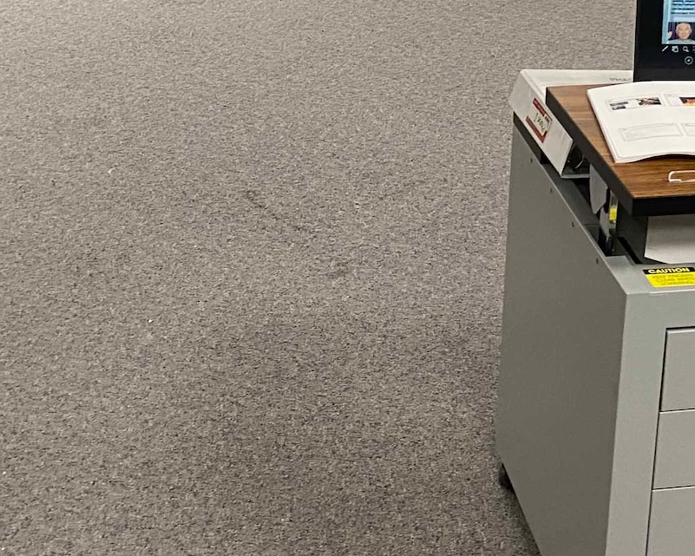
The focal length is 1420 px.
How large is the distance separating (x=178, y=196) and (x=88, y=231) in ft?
0.86

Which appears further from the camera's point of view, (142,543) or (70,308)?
(70,308)

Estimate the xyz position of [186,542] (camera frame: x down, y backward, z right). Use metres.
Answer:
(0.42, -2.33, -0.26)

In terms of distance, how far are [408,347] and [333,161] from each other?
2.87ft

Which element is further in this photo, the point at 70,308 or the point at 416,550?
the point at 70,308

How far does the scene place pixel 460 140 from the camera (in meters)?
3.73

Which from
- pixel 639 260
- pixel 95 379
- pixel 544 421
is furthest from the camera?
pixel 95 379

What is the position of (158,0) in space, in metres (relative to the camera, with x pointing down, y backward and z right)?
(-0.94, -4.71, -0.64)

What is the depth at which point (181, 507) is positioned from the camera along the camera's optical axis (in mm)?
2409

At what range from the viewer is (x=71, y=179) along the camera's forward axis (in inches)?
137

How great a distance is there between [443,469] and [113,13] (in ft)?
8.45

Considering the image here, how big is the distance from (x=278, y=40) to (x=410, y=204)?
3.96 feet

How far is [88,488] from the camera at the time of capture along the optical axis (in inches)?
96.3

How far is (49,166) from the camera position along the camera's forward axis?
140 inches

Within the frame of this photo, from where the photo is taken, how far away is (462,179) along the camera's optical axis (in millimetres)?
3513

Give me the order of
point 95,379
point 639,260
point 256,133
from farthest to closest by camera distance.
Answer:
point 256,133 → point 95,379 → point 639,260

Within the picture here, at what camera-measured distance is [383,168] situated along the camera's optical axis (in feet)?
11.7

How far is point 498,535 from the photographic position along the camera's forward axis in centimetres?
235

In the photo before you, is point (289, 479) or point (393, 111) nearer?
point (289, 479)

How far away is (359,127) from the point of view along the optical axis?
12.4 feet

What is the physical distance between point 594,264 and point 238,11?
2.98 m

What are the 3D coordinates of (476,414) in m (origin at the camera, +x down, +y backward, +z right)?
(0.25, -2.65, 0.24)

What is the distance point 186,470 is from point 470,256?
3.13 ft
